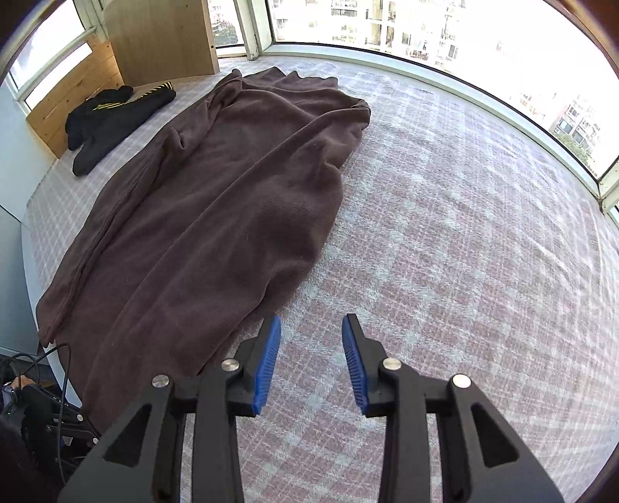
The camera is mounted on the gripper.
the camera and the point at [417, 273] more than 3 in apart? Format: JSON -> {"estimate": true}
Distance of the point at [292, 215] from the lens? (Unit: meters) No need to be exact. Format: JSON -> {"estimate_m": 0.22}
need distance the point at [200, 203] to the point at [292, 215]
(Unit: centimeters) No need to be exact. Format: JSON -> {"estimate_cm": 12}
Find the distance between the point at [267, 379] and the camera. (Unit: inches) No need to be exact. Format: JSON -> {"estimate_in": 4}
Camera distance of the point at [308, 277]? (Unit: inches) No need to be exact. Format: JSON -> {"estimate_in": 8}
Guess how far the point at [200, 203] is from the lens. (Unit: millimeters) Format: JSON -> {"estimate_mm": 251}
